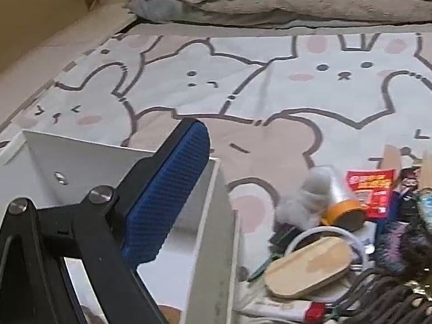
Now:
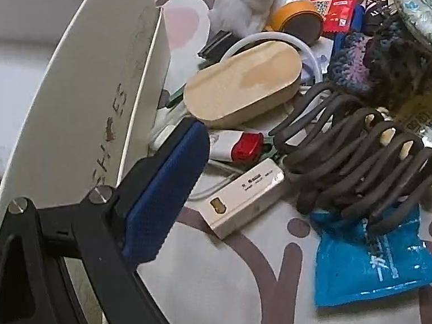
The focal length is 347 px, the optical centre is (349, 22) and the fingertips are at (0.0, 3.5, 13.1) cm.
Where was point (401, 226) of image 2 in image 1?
out of view
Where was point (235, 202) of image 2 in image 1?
out of view
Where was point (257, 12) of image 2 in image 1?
[314, 210]
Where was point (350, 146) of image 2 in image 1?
[390, 311]
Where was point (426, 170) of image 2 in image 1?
out of view
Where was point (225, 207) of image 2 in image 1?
out of view
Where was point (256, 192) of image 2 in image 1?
out of view
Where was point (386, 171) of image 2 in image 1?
out of view
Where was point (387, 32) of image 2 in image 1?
[414, 232]
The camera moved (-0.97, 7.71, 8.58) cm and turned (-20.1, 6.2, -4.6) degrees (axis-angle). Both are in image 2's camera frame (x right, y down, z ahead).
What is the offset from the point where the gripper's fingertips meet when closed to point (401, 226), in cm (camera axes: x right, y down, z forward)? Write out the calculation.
In image 1: out of view, so can't triangulate
Depth by eye ≈ 17.4 cm
Right of the camera ≈ 3.0 cm
Down from the camera ≈ 11.8 cm
From the fingertips = (right, down, depth) - fingertips = (3.0, 11.8, 17.4) - (0.0, 3.5, 13.1) = (3.0, 8.3, 4.3) cm
Between the fingers? no
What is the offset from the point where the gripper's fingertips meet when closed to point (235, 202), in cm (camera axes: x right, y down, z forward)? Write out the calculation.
In image 1: out of view, so can't triangulate
Depth by eye ≈ 16.7 cm
Right of the camera ≈ -6.4 cm
Down from the camera ≈ 10.0 cm
From the fingertips = (right, down, depth) - fingertips = (-6.4, 10.0, 16.7) - (0.0, 3.5, 13.1) = (-6.4, 6.5, 3.6) cm
Between the fingers? no
